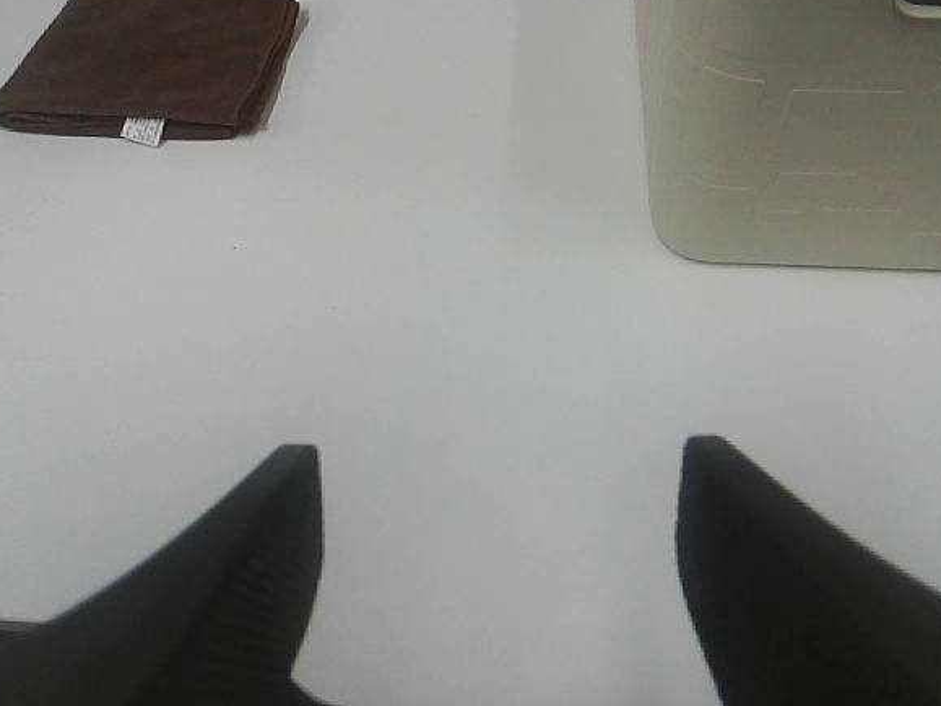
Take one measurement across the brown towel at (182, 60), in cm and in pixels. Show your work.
Actual size ≈ 17.0 cm
Opposite edges: (26, 56), (281, 64)
Apparent size = √((281 - 26)² + (64 - 56)²) = 255 px
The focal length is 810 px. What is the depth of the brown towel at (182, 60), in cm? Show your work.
Depth = focal length × actual size / apparent size = 810 × 17.0 / 255 = 54.0 cm
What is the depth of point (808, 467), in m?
0.384
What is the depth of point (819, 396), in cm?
40.8
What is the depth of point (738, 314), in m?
0.441
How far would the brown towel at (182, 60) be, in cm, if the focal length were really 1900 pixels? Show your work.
Depth = focal length × actual size / apparent size = 1900 × 17.0 / 255 = 126.7 cm
